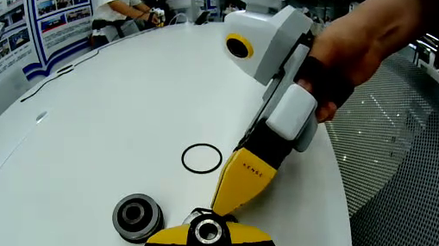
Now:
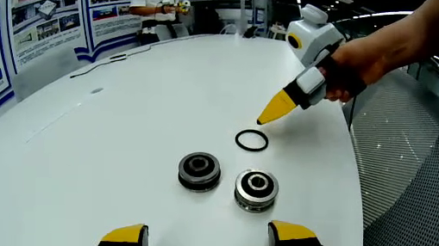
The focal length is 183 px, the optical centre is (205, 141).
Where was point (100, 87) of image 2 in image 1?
[44, 111]
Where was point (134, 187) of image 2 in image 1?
[78, 243]
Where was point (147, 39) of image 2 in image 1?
[97, 43]
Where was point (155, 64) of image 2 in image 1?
[99, 71]
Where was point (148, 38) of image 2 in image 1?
[98, 42]
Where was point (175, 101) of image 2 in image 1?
[114, 118]
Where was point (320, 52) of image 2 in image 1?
moved
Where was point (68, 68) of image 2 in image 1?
[23, 89]
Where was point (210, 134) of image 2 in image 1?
[151, 159]
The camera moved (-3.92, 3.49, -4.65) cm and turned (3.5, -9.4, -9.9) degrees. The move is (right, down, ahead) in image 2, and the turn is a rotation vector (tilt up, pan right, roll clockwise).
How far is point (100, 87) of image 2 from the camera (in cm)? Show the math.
Same point in image 1: (44, 111)
Lens distortion: too large to triangulate
Depth by eye ≈ 46.7 cm
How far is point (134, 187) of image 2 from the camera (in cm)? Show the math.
Same point in image 1: (78, 243)
Lens distortion: too large to triangulate
Depth by eye ≈ 18.5 cm
